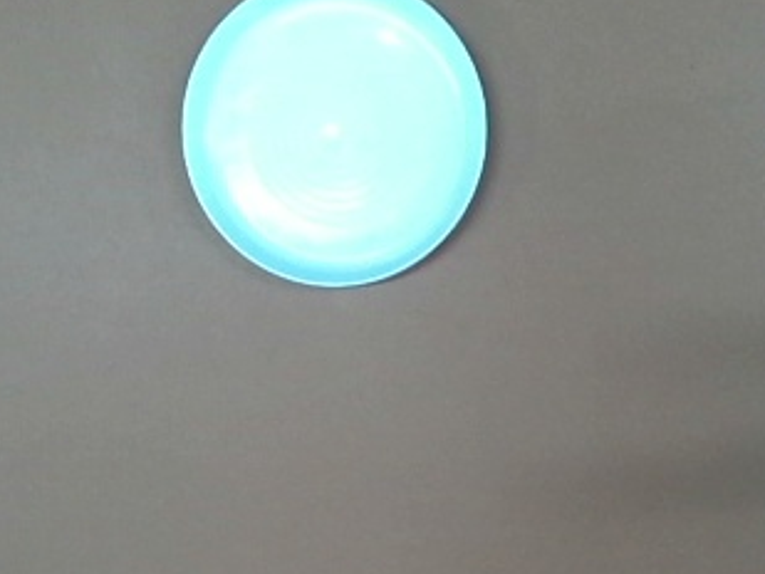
Q1. Before the grasp: does the light blue plate near (335, 102) fit within a 5 inches grip aperture? Write 1 for yes and 0 for no.
A1. 0

Q2. How far away from the viewer does the light blue plate near (335, 102) sit? Round it. Reply in plain English.
A2. The light blue plate near (335, 102) appears at a camera distance of 23 inches.

